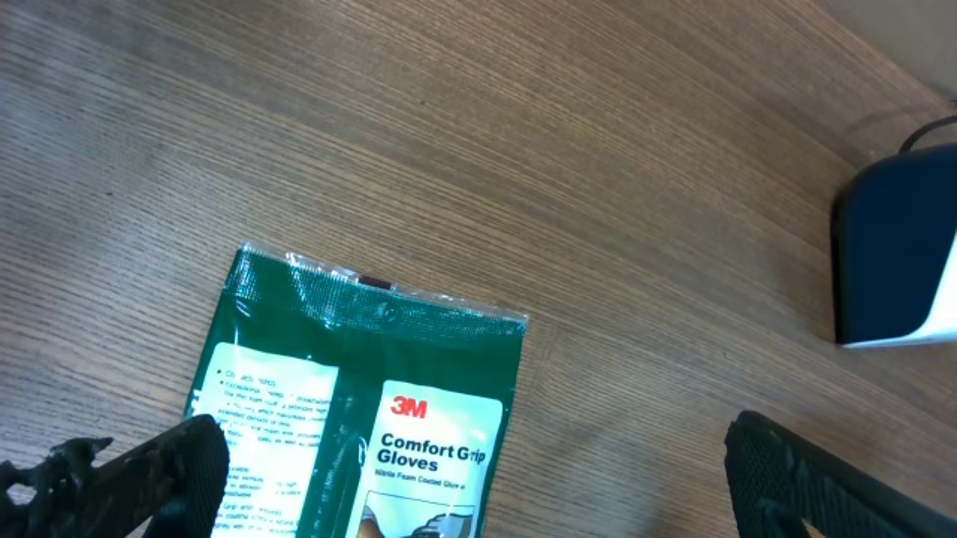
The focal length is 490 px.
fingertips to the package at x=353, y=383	0.128 m
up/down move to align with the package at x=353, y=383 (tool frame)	down by 0.065 m
